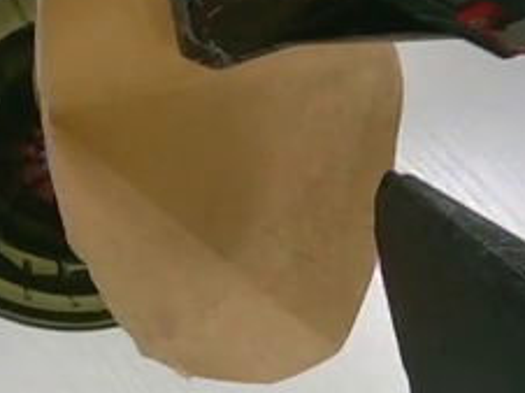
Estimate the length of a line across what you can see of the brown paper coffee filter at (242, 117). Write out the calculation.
Actual size ≈ 8.4 cm
Edge pixels: (45, 117), (398, 117)
Size in the image = 398 - 45 = 353 px
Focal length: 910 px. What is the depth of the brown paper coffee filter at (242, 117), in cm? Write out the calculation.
Distance from the camera = focal length * actual size / size in the image = 910 * 8.4 / 353 = 21.7 cm
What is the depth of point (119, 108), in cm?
22.1
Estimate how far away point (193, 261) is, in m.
0.224
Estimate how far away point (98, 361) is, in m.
0.426
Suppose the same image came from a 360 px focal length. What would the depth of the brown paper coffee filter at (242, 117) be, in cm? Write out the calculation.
Distance from the camera = focal length * actual size / size in the image = 360 * 8.4 / 353 = 8.6 cm
